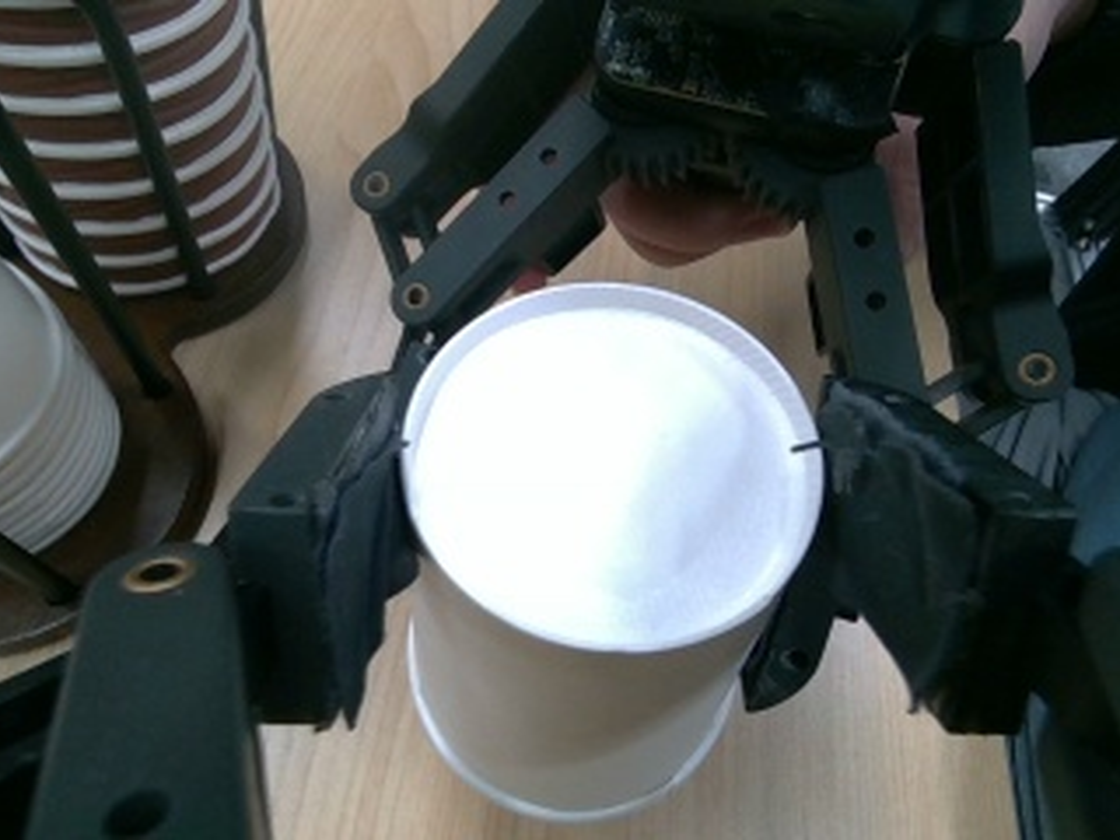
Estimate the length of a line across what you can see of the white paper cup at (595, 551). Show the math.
Physical size: about 4.5 cm
Opposite edges: (424, 558), (805, 544)
Apparent size = sqrt((805 - 424)^2 + (558 - 544)^2) = 381 px
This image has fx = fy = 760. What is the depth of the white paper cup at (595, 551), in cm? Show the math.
Distance = focal length * physical size / apparent size = 760 * 4.5 / 381 = 9.0 cm
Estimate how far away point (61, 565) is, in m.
0.20
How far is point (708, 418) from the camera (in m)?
0.10
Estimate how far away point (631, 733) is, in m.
0.10
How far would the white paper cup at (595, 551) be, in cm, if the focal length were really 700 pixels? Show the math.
Distance = focal length * physical size / apparent size = 700 * 4.5 / 381 = 8.3 cm
